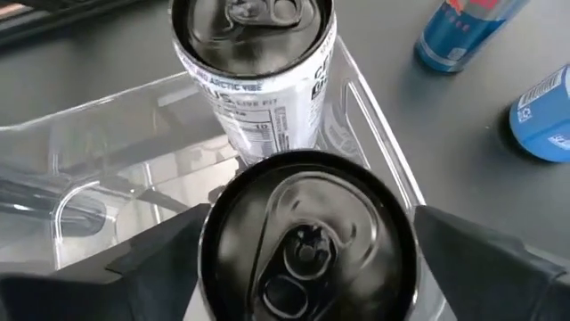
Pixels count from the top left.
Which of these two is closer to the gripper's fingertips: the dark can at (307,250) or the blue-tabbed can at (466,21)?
dark can
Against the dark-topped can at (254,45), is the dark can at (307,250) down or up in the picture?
down
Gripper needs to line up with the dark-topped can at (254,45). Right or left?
left
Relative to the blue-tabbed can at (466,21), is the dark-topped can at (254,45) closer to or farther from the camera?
closer
